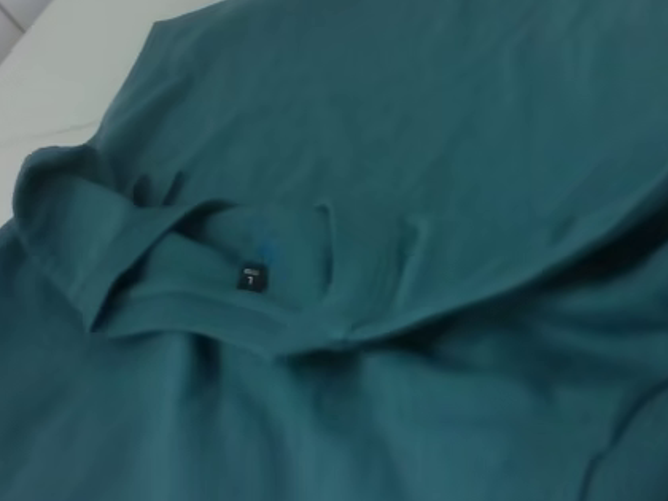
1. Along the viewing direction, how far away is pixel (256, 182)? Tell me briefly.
From where the picture was taken, pixel (256, 182) is about 52.3 centimetres away.
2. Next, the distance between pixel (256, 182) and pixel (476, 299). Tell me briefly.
The distance from pixel (256, 182) to pixel (476, 299) is 21.1 centimetres.
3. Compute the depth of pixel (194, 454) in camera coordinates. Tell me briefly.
Pixel (194, 454) has a depth from the camera of 39.7 centimetres.
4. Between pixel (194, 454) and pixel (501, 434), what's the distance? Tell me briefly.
The 3D distance between pixel (194, 454) and pixel (501, 434) comes to 14.3 centimetres.
